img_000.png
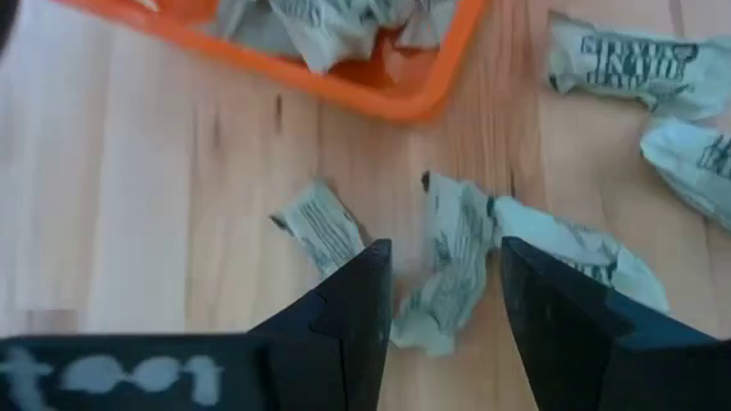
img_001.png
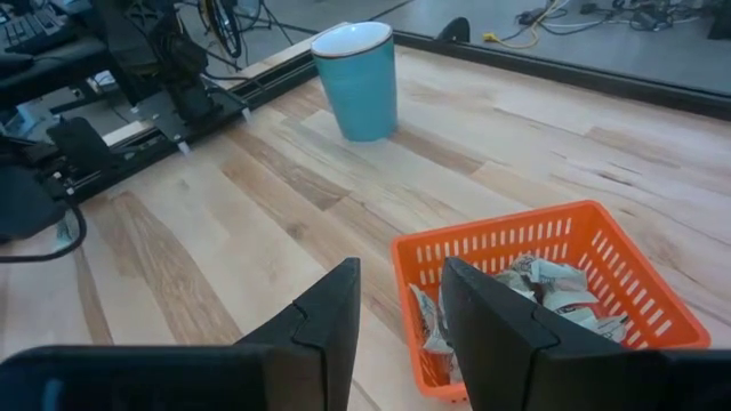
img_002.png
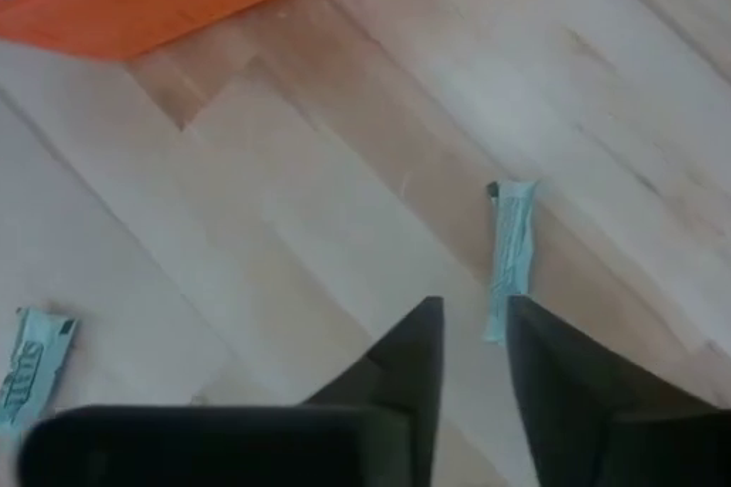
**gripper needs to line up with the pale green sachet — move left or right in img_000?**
right

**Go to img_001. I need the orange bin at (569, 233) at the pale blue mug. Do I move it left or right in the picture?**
left

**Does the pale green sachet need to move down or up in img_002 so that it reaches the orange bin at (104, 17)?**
up

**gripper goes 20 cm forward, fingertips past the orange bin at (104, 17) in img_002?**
yes

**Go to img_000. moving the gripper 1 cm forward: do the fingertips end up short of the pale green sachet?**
yes

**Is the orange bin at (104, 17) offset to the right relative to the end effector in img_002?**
no

